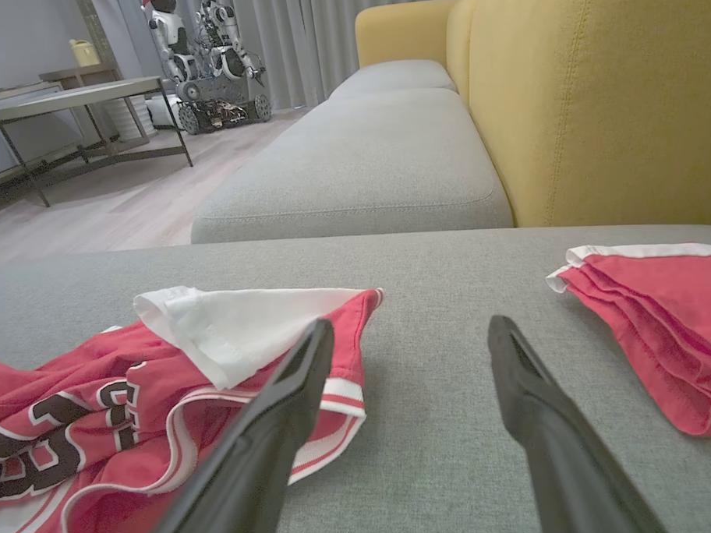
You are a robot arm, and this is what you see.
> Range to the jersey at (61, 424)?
217 mm.
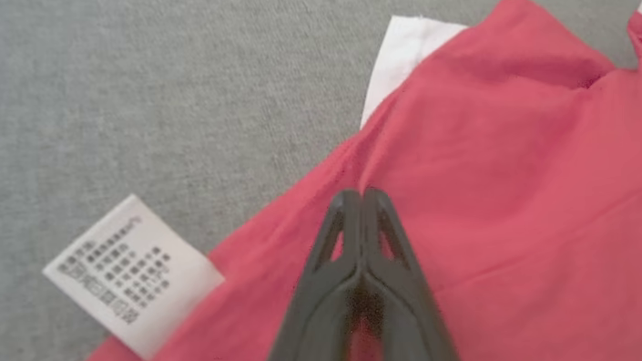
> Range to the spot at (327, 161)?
142 mm.
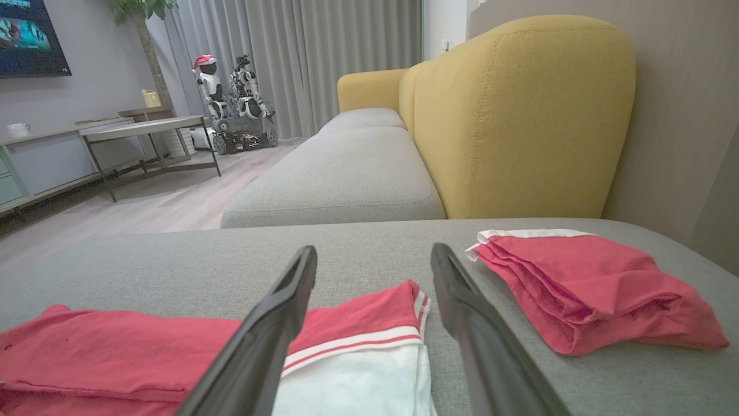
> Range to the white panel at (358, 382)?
198 mm.
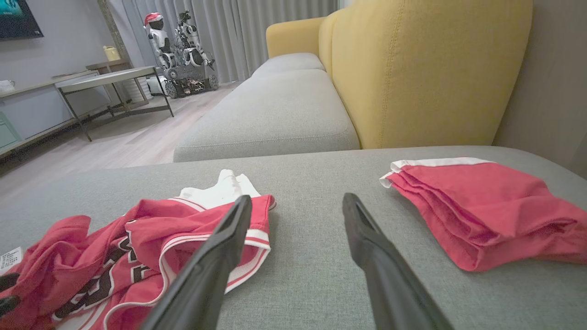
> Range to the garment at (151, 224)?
217 mm.
